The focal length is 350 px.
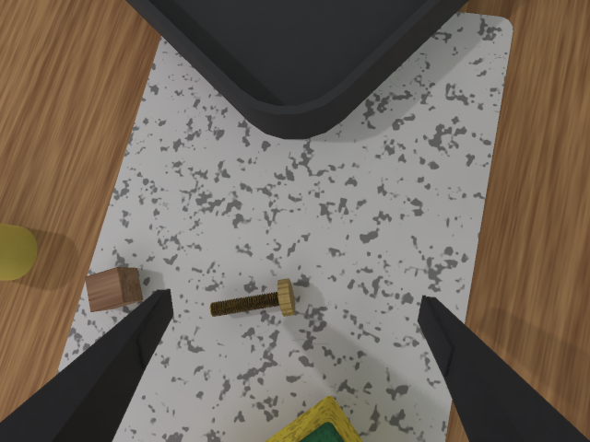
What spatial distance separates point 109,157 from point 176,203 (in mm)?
56

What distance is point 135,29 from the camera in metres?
0.237

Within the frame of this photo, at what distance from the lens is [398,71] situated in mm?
209

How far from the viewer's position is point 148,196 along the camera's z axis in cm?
21.4

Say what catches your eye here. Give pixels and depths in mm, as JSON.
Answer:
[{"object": "bolt", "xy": [260, 301], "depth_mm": 184}, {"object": "block", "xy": [113, 288], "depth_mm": 187}]

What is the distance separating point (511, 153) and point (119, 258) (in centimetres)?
23.3

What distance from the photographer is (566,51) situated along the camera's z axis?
0.201m

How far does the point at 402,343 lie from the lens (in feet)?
0.605

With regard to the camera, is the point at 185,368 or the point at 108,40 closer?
the point at 185,368

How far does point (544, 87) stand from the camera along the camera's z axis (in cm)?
19.9

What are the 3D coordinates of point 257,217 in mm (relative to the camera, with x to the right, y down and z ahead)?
(-22, -2, 204)

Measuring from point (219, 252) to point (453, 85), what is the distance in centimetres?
16.6

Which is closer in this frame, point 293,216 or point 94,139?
point 293,216

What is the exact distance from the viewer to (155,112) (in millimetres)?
223

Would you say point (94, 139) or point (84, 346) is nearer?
point (84, 346)

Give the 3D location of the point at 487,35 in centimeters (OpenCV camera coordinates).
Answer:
(11.2, -10.9, 20.6)

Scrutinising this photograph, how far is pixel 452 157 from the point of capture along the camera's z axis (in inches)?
7.75

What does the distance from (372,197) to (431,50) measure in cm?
9.6
